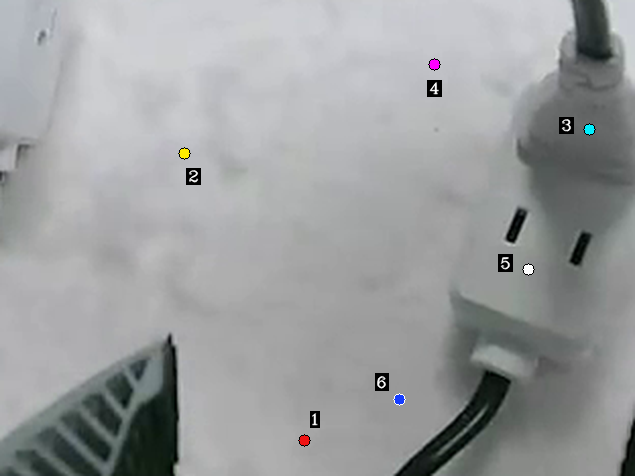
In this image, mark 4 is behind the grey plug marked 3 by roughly 4.9 cm.
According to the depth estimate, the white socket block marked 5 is 17.4 cm from the camera.
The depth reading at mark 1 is 19.1 cm.
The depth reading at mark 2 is 21.6 cm.
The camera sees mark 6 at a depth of 18.9 cm.
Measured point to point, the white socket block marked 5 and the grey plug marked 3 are 2.9 cm apart.
